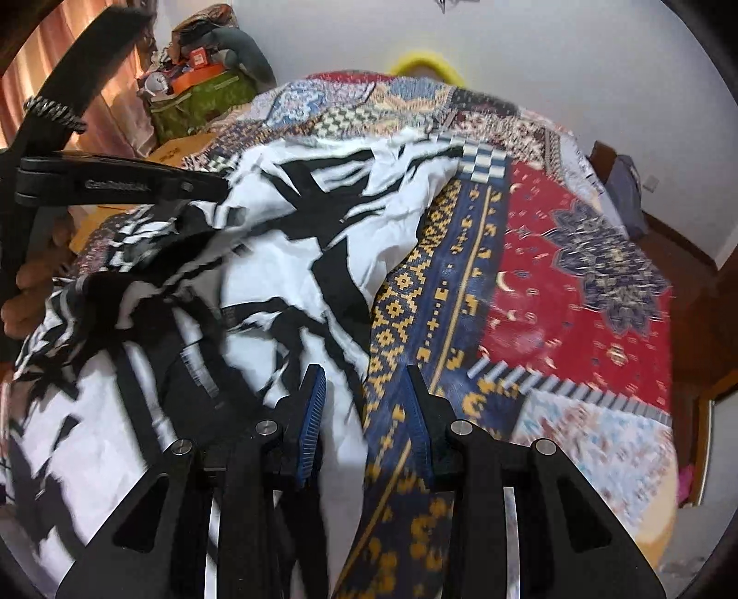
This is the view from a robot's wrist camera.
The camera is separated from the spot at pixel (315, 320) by 15.5 centimeters.
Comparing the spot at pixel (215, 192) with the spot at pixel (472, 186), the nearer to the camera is the spot at pixel (215, 192).
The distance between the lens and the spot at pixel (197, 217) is 24.2 centimeters.
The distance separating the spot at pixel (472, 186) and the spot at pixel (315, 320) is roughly 17.3 centimeters.
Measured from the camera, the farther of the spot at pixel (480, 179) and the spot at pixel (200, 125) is the spot at pixel (200, 125).
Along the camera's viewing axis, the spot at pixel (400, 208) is 18.4 centimeters out.
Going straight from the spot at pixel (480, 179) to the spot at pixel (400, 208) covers 9.8 centimeters.
